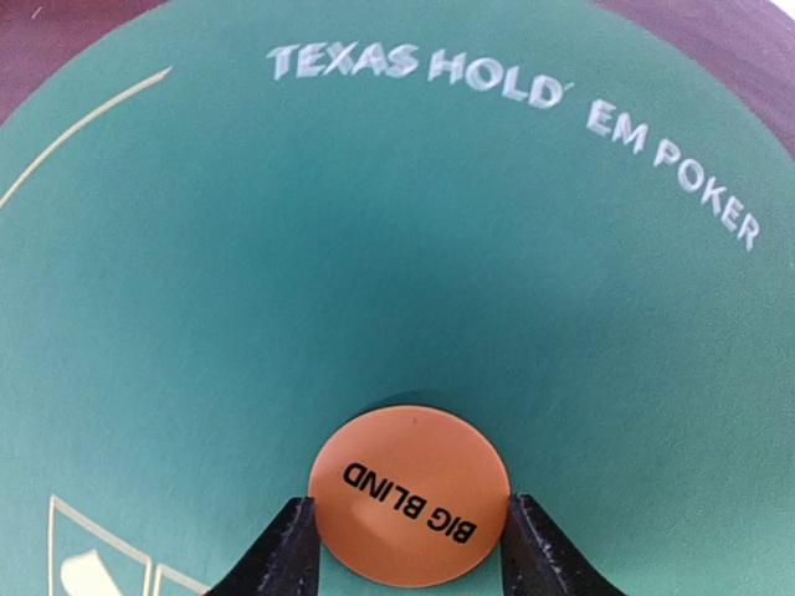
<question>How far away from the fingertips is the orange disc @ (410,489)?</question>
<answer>0.011 m.</answer>
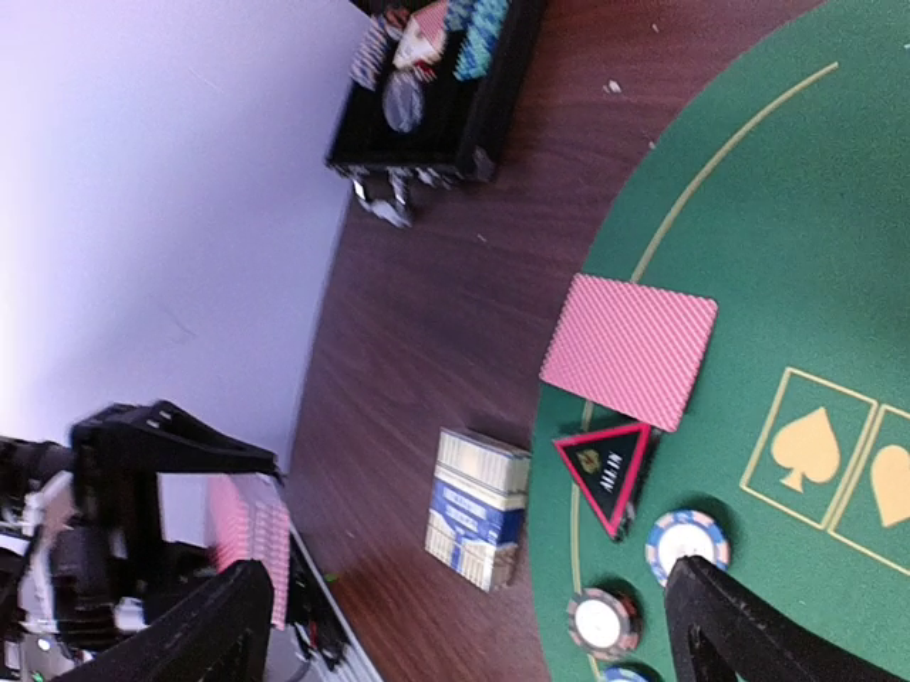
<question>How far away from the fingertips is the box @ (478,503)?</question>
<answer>0.199 m.</answer>
